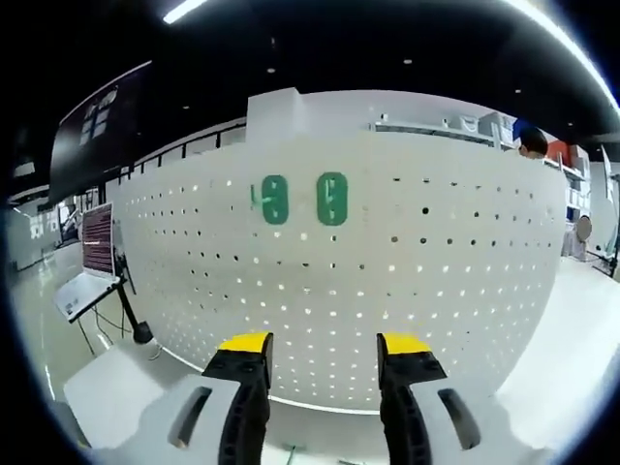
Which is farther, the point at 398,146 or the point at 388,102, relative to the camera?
the point at 388,102

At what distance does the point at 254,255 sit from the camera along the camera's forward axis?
0.634ft

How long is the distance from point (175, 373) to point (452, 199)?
515mm

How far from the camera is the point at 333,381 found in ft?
0.711

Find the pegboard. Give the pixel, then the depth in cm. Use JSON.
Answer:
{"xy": [436, 262], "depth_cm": 15.9}

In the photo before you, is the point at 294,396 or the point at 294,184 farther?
the point at 294,396

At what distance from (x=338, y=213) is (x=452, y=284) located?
125 millimetres

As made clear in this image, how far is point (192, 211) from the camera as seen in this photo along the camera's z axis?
19.9 cm

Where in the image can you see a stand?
[82, 291]

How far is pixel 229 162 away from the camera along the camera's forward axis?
17.6 centimetres

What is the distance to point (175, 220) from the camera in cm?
20.9

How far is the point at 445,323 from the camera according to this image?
0.169 meters

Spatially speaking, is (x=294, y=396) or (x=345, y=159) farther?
(x=294, y=396)

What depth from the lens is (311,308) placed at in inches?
7.64

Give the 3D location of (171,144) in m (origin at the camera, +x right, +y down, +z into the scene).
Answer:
(-3.531, -2.213, 3.506)

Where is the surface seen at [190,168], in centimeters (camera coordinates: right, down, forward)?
(-14.8, -7.9, 18.7)

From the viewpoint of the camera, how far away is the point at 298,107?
7.716 ft

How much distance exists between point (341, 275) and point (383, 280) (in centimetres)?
3.7

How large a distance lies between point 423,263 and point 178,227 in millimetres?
272
